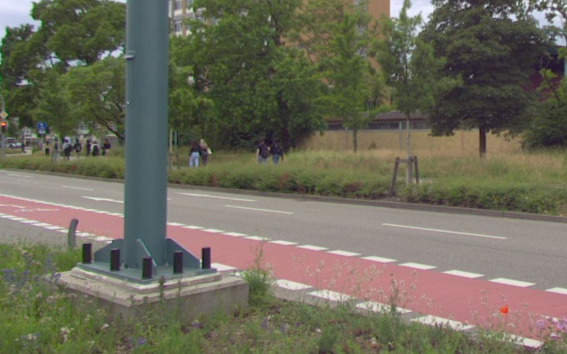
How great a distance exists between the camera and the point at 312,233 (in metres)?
12.2

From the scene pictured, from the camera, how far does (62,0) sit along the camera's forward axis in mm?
84538

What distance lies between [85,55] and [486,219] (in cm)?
7327

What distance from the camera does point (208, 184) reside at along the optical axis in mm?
25210

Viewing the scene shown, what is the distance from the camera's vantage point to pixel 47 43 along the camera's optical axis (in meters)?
83.6

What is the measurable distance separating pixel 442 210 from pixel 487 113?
13522 millimetres

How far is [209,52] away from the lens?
4024 cm

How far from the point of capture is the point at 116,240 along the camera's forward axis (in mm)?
11442

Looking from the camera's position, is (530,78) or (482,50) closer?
(482,50)

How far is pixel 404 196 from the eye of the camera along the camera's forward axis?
16973 millimetres

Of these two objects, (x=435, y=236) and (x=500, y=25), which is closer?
(x=435, y=236)

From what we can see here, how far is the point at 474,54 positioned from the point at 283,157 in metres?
9.54

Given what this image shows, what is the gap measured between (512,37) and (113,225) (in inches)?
826

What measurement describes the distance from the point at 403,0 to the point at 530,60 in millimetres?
13825

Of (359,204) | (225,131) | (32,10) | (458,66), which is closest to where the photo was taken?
(359,204)

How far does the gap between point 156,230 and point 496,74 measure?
20842 mm

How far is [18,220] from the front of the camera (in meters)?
15.4

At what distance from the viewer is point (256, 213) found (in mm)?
17159

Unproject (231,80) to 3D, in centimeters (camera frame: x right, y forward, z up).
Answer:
(-334, 4574, 633)

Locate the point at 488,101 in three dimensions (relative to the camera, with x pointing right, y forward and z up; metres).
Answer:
(8.99, 28.08, 3.18)

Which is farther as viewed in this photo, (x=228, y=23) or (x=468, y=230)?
(x=228, y=23)

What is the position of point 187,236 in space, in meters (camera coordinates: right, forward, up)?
(-1.59, 12.04, -0.97)

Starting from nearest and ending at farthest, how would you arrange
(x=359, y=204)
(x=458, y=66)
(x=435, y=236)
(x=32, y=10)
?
(x=435, y=236)
(x=359, y=204)
(x=458, y=66)
(x=32, y=10)
